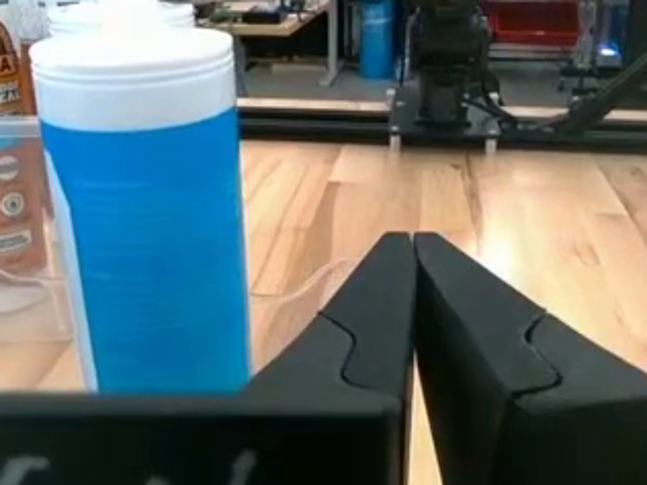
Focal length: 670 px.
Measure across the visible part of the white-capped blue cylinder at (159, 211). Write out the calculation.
Real size ≈ 4.7 cm
Edge pixels: (56, 219), (240, 205)
Apparent size = sqrt((240 - 56)^2 + (219 - 205)^2) = 185 px
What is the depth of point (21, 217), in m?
0.429
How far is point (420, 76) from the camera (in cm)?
76.6
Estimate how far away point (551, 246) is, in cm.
53.6
